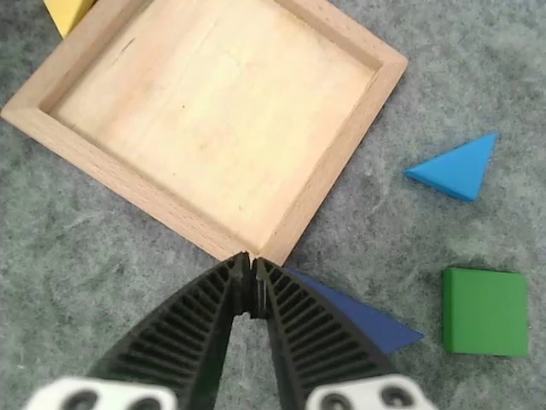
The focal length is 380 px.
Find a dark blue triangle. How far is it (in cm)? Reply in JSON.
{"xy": [368, 320], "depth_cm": 15.6}
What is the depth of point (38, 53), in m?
0.159
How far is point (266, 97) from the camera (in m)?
0.168
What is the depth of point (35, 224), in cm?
14.8
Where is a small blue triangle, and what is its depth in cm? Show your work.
Location: (456, 167)
Opposite edges: (449, 151), (470, 200)
Size in pixels = √((470 - 449)² + (200 - 151)²) = 53 px
Real size ≈ 2.4 cm
Depth = focal length × real size / size in pixels = 380 × 2.4 / 53 = 17.2 cm
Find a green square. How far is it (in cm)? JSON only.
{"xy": [485, 309], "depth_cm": 16.3}
